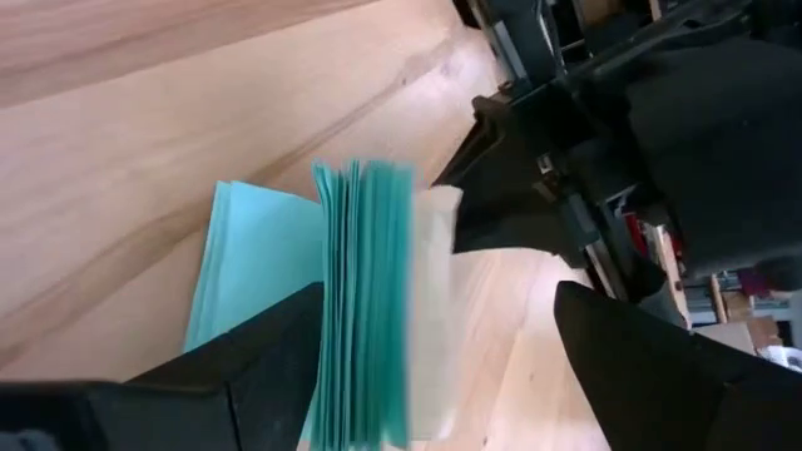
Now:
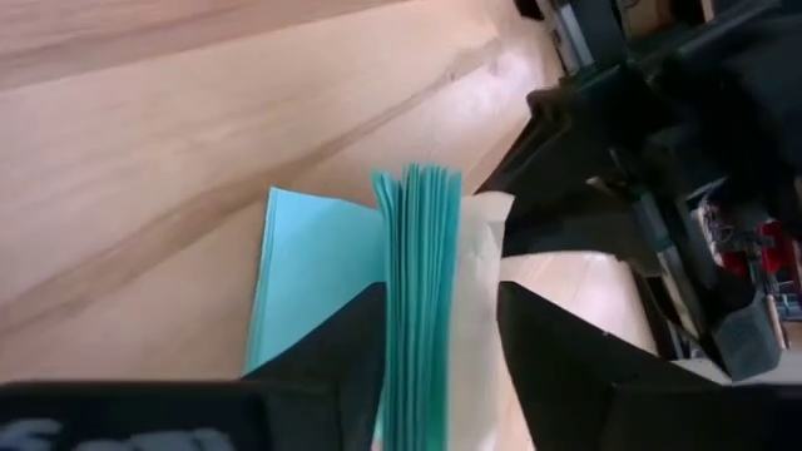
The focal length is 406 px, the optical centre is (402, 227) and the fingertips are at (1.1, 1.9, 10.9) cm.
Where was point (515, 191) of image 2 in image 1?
[463, 186]
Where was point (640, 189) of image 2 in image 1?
[570, 190]
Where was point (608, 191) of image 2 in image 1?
[544, 189]
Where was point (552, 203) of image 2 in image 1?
[490, 204]
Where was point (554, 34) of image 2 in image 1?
[491, 47]
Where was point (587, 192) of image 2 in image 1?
[521, 194]
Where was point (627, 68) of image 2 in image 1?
[552, 86]
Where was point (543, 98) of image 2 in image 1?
[482, 108]
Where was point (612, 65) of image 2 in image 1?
[539, 84]
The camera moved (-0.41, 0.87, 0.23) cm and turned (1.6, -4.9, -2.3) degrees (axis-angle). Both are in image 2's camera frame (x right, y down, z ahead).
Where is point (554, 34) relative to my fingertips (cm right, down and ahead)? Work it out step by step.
Match in image 1: (491, 47)
Lens distortion: small
Without the rotation = (491, 47) rotated by (-1.6, 4.9, 2.3) degrees = (534, 61)
Disparity in y = 61 - 34 = 27 px
Pixels from centre = 61 - 227 = -166 px
Depth = (focal length * move down - pixels from centre * move ahead) / disparity = (406 * 0.87 - (-166) * 0.23) / 27 = (353.22 - (-38.18)) / 27 = 391.4 / 27 = 14.5 cm
Right of the camera = (x - centre x) * depth / focal length = (554 - 402) * 14.5 / 406 = 5.4 cm
Down from the camera = (y - centre y) * depth / focal length = (34 - 227) * 14.5 / 406 = -6.9 cm
Offset = (right, down, depth) - fingertips = (5.4, -6.9, 14.5) - (1.1, 1.9, 10.9) = (4.3, -8.8, 3.6) cm
Between the fingers? no
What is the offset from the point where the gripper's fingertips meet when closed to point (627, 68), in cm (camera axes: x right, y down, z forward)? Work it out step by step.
Match in image 1: (552, 86)
Lens distortion: small
Without the rotation = (552, 86) rotated by (-1.6, 4.9, 2.3) degrees = (597, 101)
Disparity in y = 101 - 68 = 33 px
Pixels from centre = 101 - 227 = -126 px
Depth = (focal length * move down - pixels from centre * move ahead) / disparity = (406 * 0.87 - (-126) * 0.23) / 33 = (353.22 - (-28.98)) / 33 = 382.2 / 33 = 11.6 cm
Right of the camera = (x - centre x) * depth / focal length = (627 - 402) * 11.6 / 406 = 6.4 cm
Down from the camera = (y - centre y) * depth / focal length = (68 - 227) * 11.6 / 406 = -4.5 cm
Offset = (right, down, depth) - fingertips = (6.4, -4.5, 11.6) - (1.1, 1.9, 10.9) = (5.3, -6.4, 0.7) cm
Between the fingers? no
